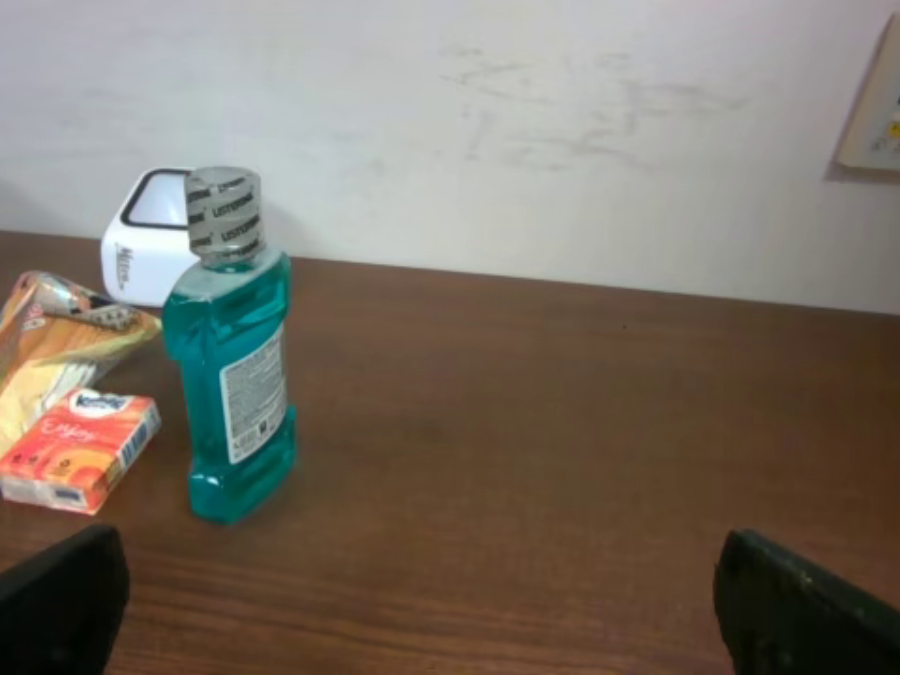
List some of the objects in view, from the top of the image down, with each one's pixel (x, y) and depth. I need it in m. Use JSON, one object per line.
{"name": "white electronic device", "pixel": [145, 248], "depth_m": 0.497}
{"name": "teal mouthwash bottle", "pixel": [224, 317], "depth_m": 0.263}

